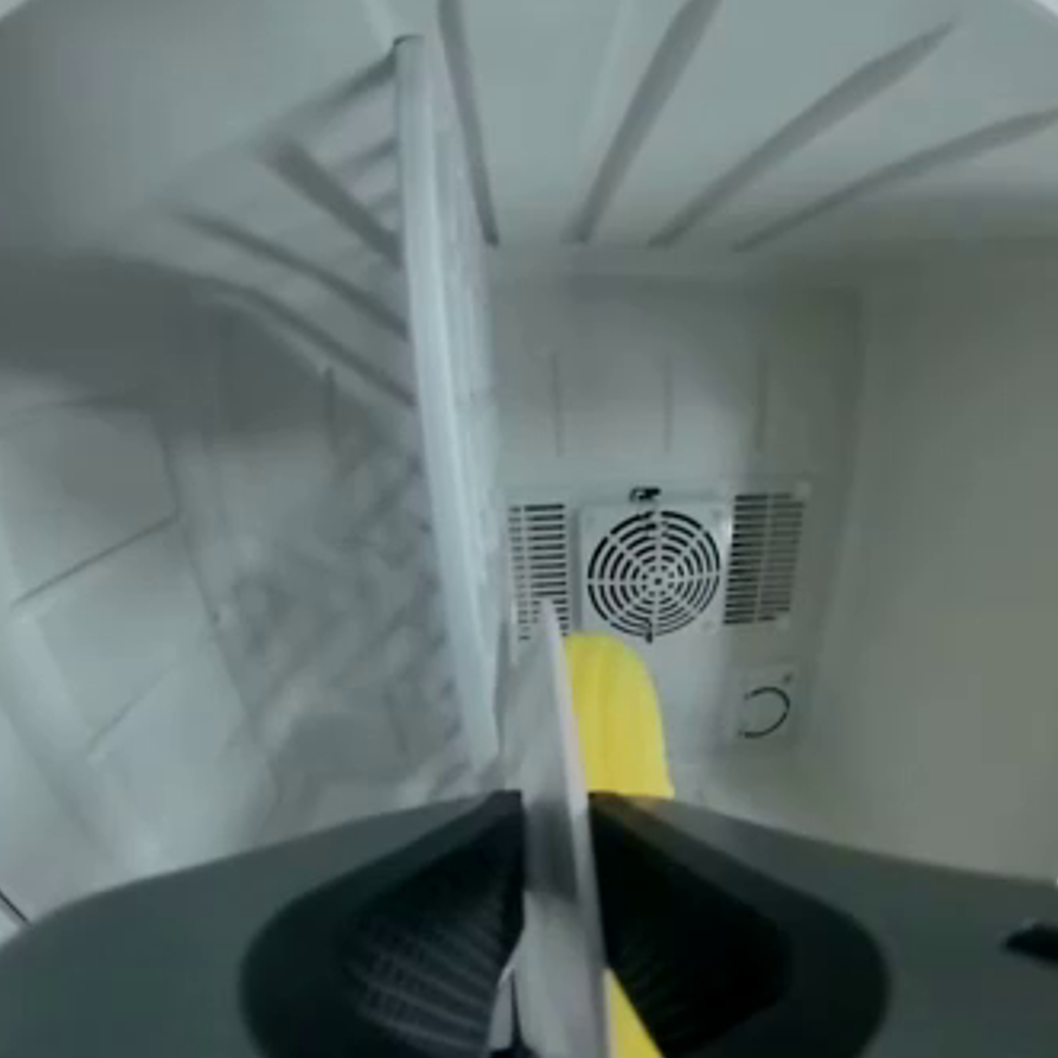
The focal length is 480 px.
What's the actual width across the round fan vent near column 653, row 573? 3.1 in
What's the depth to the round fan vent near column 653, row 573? 10.9 in
